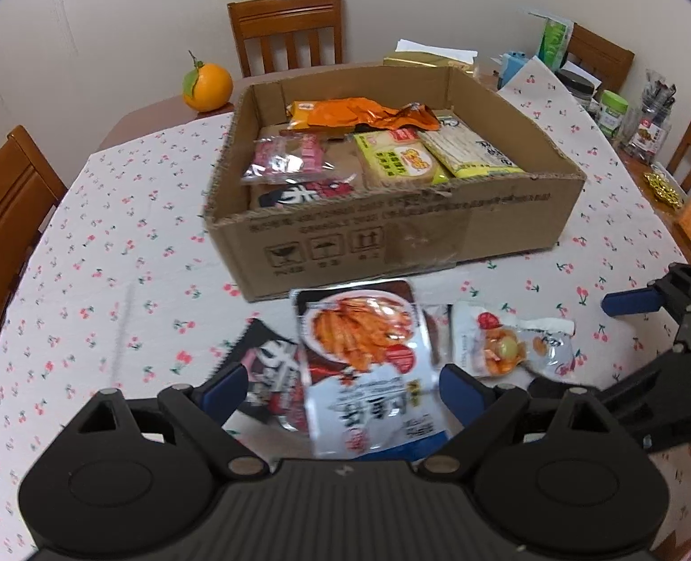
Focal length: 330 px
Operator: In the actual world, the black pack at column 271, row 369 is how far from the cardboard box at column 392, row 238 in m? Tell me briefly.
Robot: Somewhere around 0.104 m.
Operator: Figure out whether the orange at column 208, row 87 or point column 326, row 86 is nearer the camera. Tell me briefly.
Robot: Point column 326, row 86, it seems.
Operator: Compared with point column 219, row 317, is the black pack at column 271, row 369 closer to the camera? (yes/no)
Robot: yes
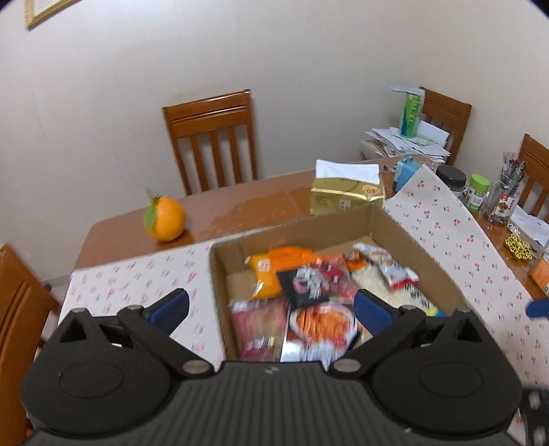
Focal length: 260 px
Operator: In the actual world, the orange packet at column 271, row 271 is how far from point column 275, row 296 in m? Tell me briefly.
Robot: Somewhere around 0.036 m.
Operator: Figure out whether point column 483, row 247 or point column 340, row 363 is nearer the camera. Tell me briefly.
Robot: Point column 340, row 363, it seems.
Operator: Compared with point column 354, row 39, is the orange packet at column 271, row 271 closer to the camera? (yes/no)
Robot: yes
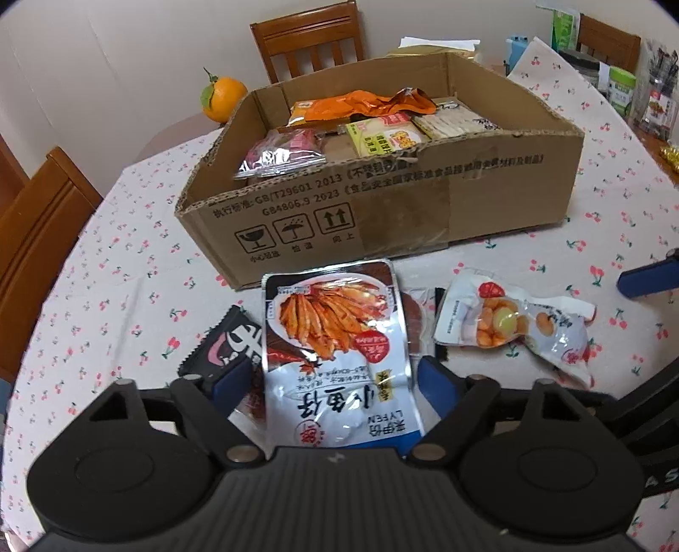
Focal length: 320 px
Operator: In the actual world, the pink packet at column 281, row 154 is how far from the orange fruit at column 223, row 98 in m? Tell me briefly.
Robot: Somewhere around 0.290 m.
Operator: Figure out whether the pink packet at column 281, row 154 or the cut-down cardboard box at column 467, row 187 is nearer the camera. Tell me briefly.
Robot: The cut-down cardboard box, it seems.
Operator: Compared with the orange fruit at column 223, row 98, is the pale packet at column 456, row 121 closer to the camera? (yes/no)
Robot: yes
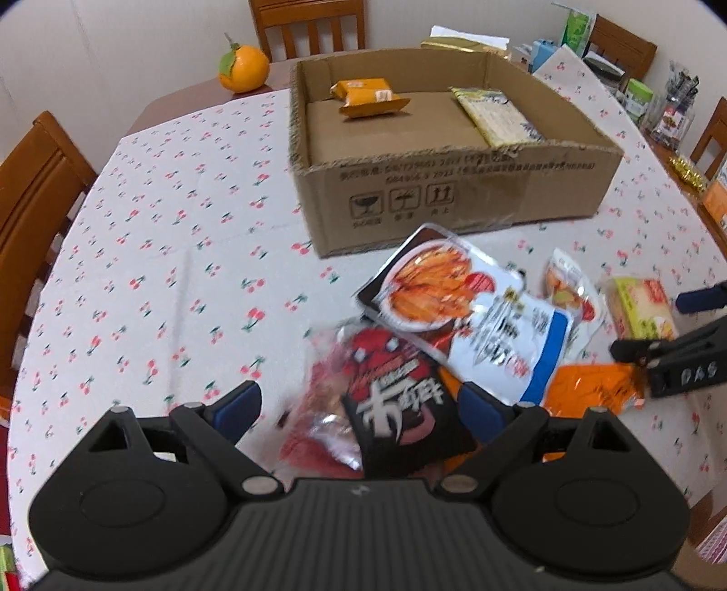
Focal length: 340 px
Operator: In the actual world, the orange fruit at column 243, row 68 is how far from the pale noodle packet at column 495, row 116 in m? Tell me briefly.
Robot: Somewhere around 0.357 m.
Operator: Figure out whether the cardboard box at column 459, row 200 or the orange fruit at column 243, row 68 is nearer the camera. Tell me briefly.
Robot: The cardboard box, it seems.
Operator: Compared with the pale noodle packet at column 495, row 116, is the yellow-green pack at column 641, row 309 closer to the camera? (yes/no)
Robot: yes
